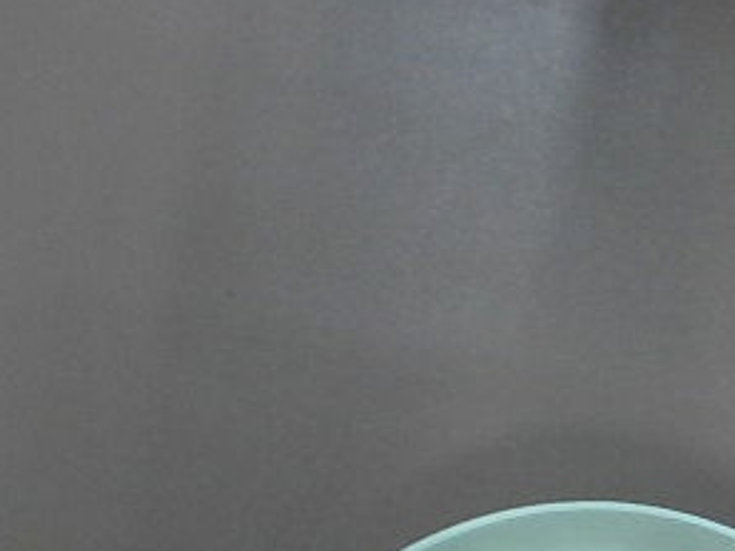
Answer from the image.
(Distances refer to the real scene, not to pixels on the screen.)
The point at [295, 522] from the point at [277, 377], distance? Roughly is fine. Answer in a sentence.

The direct distance between the point at [295, 522] and the point at [277, 377] works out to 5 centimetres.

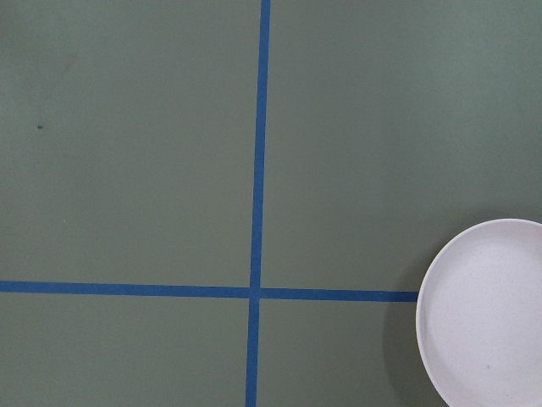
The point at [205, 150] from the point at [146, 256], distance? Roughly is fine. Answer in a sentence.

The direct distance between the point at [205, 150] and the point at [146, 256] works out to 12 centimetres.

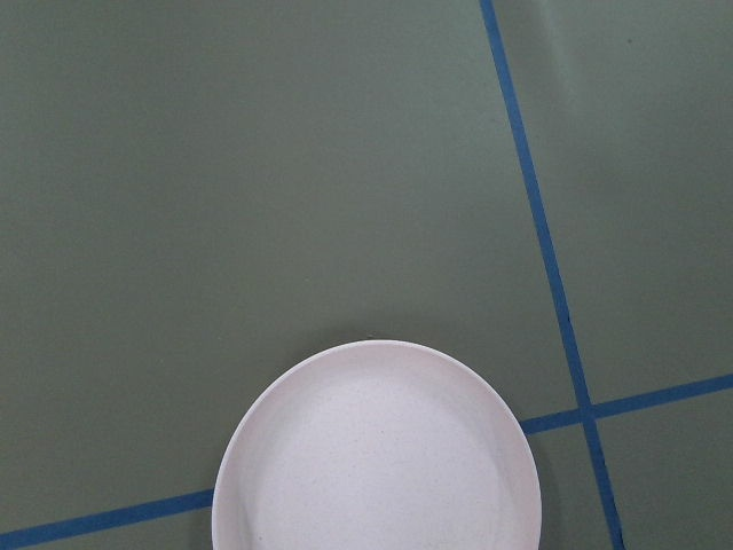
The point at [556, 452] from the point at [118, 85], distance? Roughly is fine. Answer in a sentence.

The direct distance between the point at [556, 452] and the point at [118, 85] works out to 40 centimetres.

